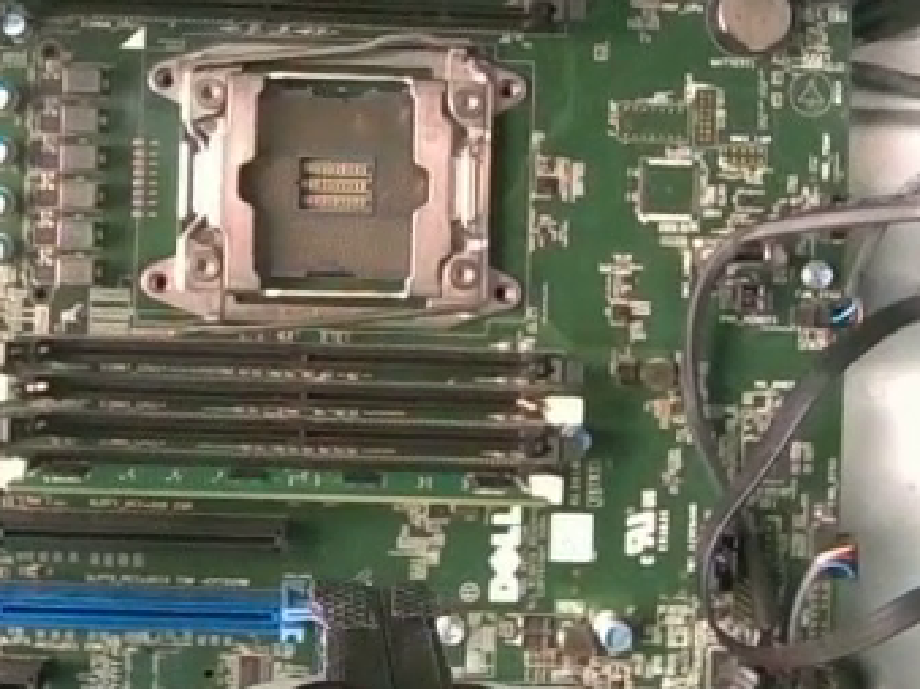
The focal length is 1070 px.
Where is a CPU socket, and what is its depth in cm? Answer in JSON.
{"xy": [332, 164], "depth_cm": 29.3}
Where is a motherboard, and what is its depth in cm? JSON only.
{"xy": [264, 199], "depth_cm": 29.1}
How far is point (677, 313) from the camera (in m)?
0.30
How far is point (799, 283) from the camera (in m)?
0.29
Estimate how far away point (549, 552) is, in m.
0.29
